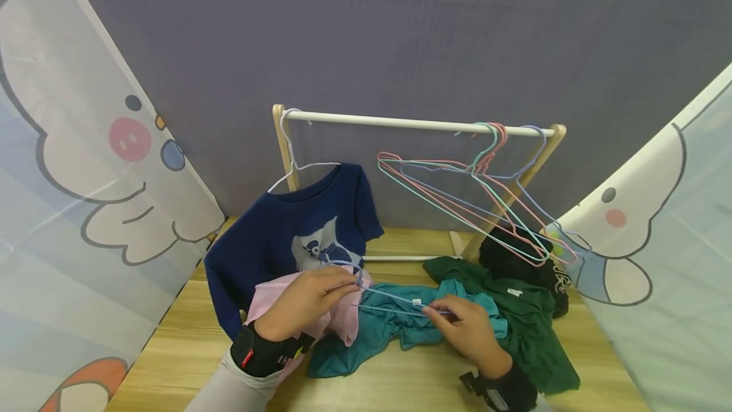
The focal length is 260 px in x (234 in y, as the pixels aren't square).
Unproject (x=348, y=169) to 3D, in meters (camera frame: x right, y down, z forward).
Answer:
(-0.044, -0.091, 0.582)

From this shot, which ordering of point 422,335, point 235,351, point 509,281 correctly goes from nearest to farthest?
point 235,351, point 422,335, point 509,281

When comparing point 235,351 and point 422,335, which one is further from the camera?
point 422,335

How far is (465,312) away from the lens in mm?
406

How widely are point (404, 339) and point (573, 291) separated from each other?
0.48 meters

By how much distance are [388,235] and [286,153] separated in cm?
45.3

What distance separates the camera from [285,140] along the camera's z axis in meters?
0.41

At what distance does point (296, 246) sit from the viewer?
23.15 inches

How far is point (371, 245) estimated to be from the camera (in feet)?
2.48

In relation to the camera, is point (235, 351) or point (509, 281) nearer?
point (235, 351)

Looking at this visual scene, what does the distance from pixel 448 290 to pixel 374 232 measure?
10.96 inches

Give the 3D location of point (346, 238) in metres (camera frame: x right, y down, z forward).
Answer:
(-0.060, 0.101, 0.717)

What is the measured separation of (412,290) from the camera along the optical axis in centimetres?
63.0

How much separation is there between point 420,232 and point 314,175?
380 millimetres

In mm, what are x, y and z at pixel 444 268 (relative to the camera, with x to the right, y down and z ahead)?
(188, 171, 638)

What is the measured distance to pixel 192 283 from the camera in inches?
24.69

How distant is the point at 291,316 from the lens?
0.34m

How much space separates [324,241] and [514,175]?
1.467ft

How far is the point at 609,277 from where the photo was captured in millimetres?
591

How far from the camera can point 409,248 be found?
0.76 metres

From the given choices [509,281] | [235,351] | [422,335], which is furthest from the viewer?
[509,281]

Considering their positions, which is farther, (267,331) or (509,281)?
(509,281)

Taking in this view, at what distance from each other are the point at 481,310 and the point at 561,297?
349 millimetres
